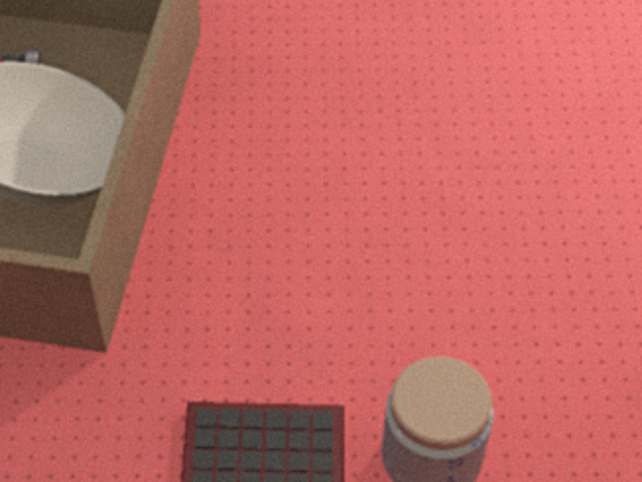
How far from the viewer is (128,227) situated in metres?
1.20

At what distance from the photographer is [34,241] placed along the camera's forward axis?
124.4cm

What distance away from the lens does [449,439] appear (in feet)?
3.37

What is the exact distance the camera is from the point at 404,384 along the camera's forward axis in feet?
3.46

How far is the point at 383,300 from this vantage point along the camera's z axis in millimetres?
1215

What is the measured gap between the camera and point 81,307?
112.6cm

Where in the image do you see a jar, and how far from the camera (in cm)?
(436, 427), 103.1 cm

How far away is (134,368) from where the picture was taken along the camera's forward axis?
3.840 ft

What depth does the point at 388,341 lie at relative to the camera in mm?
1190
